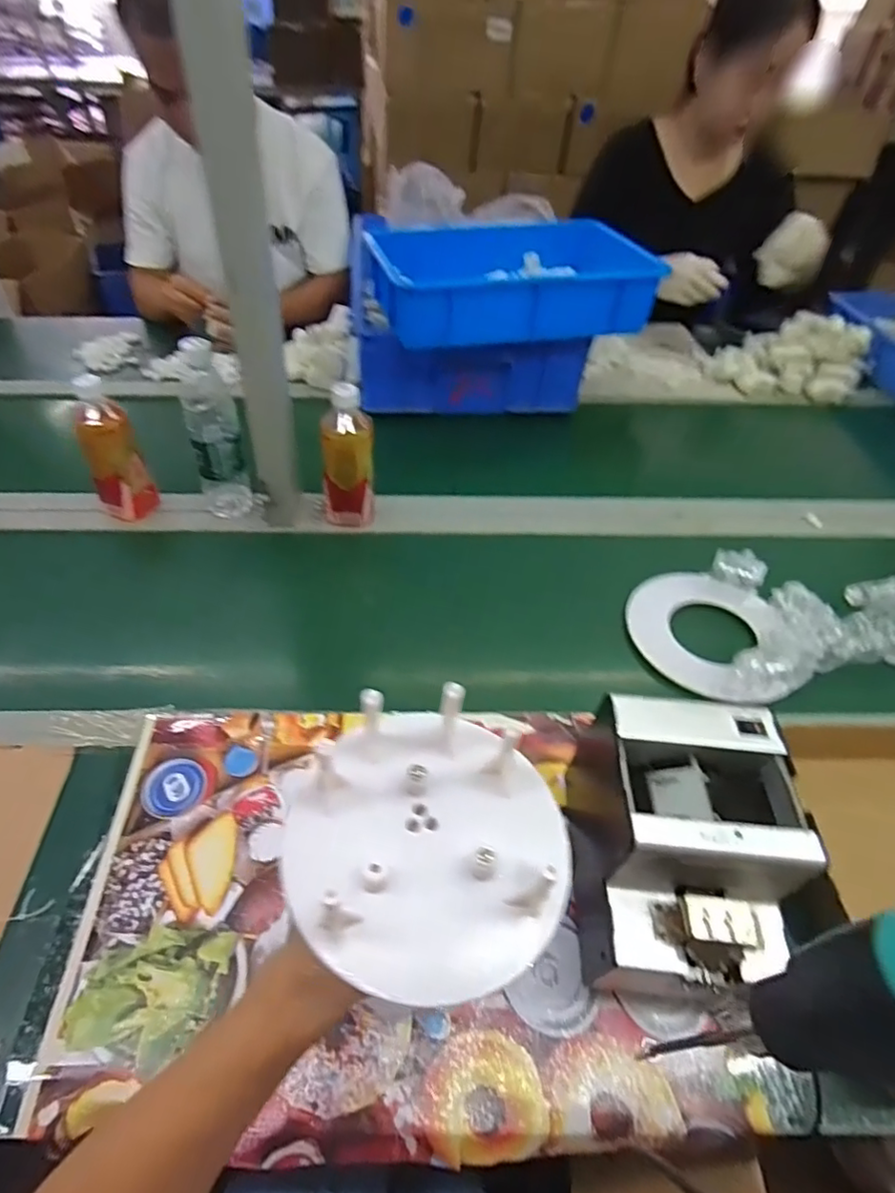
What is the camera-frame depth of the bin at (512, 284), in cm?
93.9
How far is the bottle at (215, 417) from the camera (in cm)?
77.3
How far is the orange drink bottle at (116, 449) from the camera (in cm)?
77.7
